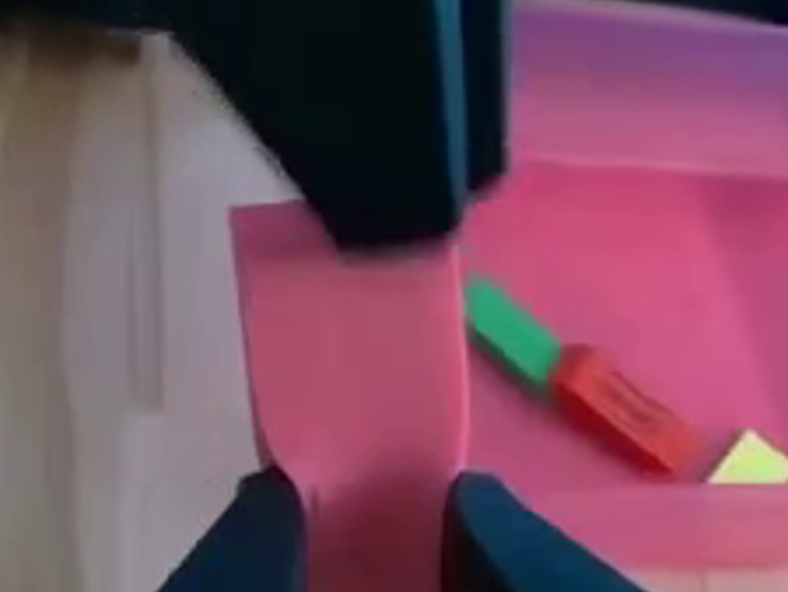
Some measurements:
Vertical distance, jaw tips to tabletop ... 200 mm
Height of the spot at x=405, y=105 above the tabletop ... 237 mm
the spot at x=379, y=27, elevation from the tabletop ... 242 mm
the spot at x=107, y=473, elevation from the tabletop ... 0 mm
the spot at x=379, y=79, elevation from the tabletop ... 238 mm
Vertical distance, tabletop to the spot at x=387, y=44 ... 241 mm
